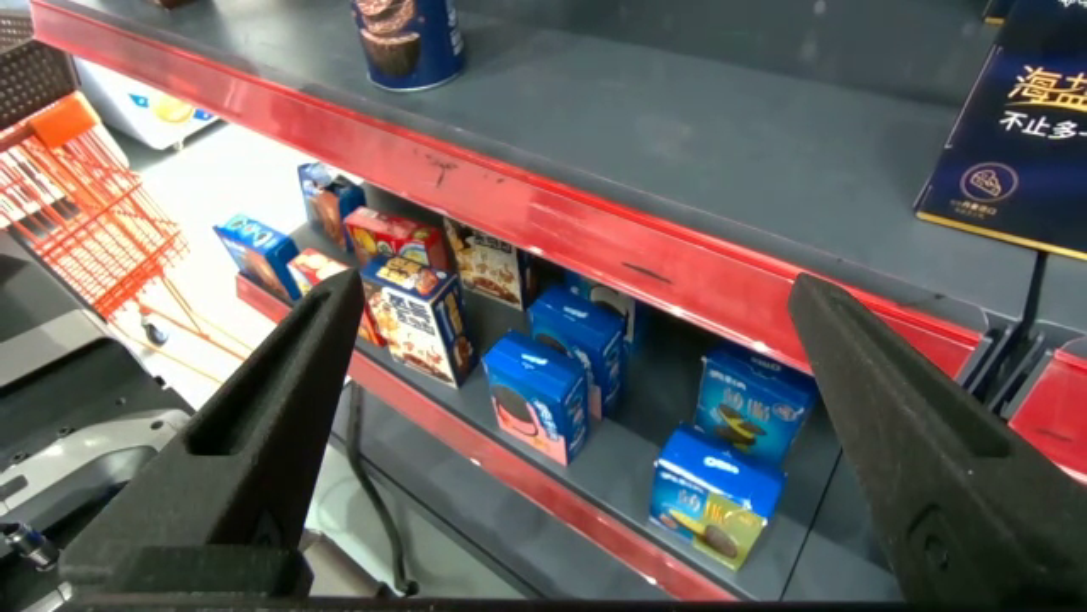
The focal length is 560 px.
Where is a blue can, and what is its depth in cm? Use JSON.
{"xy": [410, 33], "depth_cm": 33.6}
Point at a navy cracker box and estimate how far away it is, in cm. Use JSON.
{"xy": [1006, 189], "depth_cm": 21.0}
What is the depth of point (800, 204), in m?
0.251
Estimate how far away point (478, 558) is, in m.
0.940
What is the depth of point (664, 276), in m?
0.266
